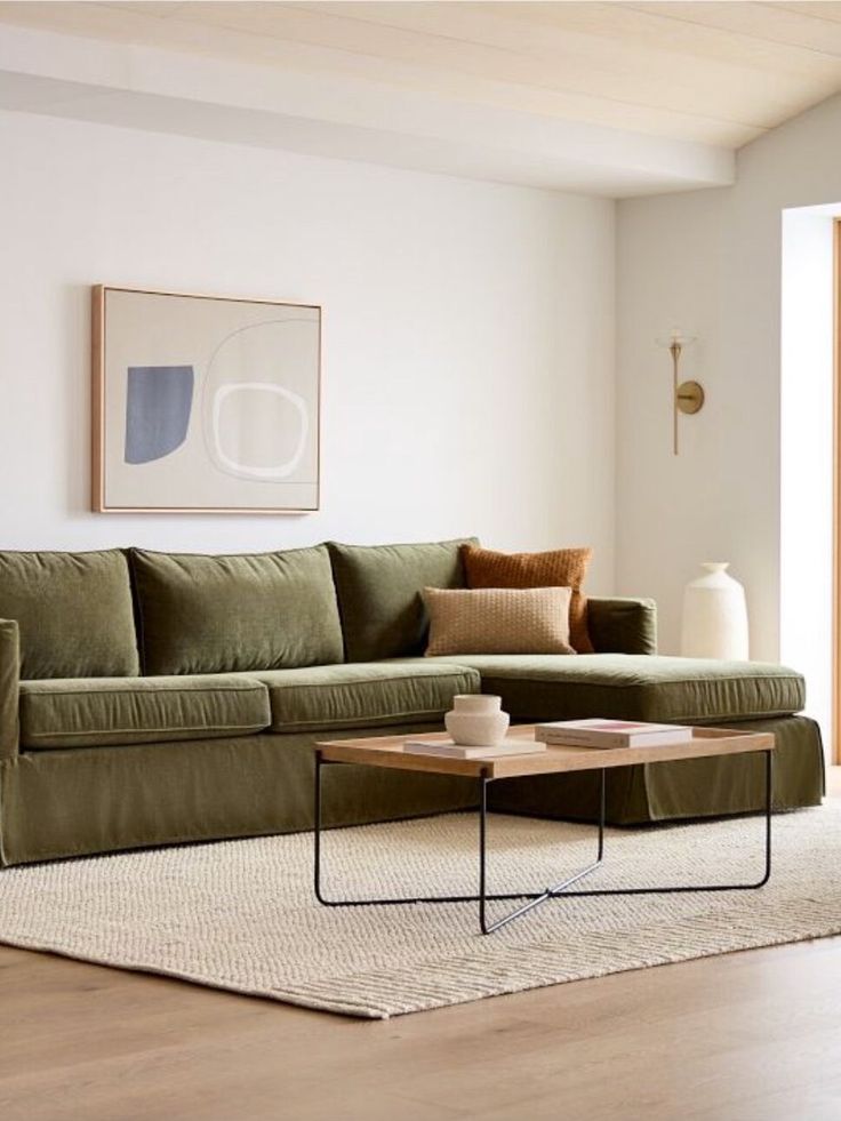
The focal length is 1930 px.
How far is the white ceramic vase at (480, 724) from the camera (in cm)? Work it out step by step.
Endpoints: (444, 720), (509, 720)
True size ≈ 14.5 cm
Size in the image = 509 − 444 = 65 px
Distance = focal length × true size / size in the image = 1930 × 14.5 / 65 = 430.5 cm
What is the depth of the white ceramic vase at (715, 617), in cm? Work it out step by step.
Endpoints: (716, 562), (717, 660)
True size ≈ 36.1 cm
Size in the image = √((717 − 716)² + (660 − 562)²) = 98 px
Distance = focal length × true size / size in the image = 1930 × 36.1 / 98 = 710.9 cm
